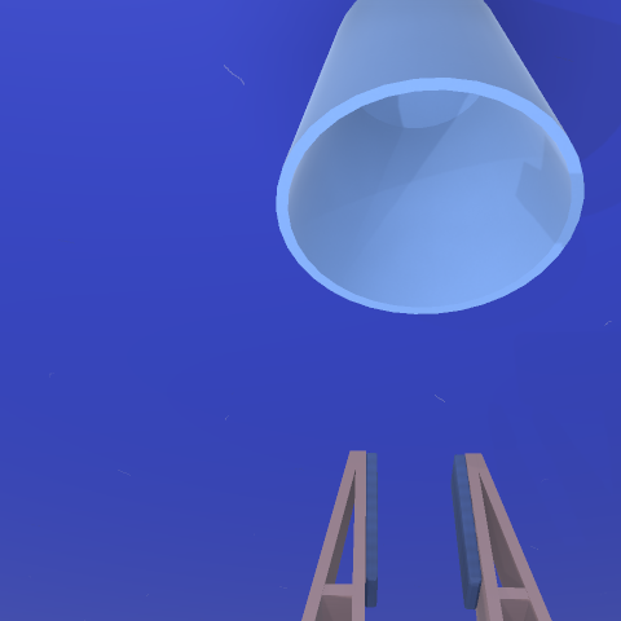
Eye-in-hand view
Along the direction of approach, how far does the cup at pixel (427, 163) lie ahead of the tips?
The fingertips would draw even with the cup at pixel (427, 163) after a forward move of 13.3 cm.
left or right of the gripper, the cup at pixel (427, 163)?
Horizontally, the cup at pixel (427, 163) is offset from the gripper to the right.
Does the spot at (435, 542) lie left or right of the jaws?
With the gripper as reference, the spot at (435, 542) sits to the right.
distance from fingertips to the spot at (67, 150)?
Measured from the fingertips, the spot at (67, 150) is 19.6 cm away.
